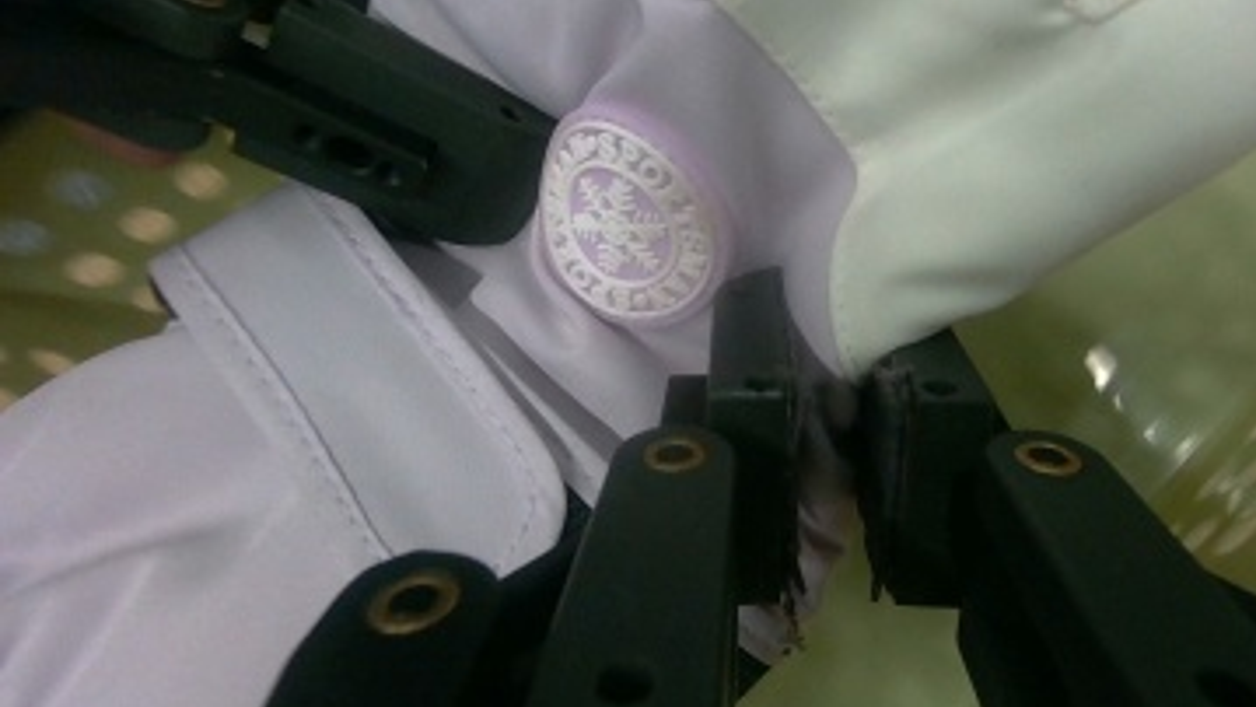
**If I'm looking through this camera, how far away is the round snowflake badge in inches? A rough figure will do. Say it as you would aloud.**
four inches

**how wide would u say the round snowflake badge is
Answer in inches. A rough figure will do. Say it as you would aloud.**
one inch

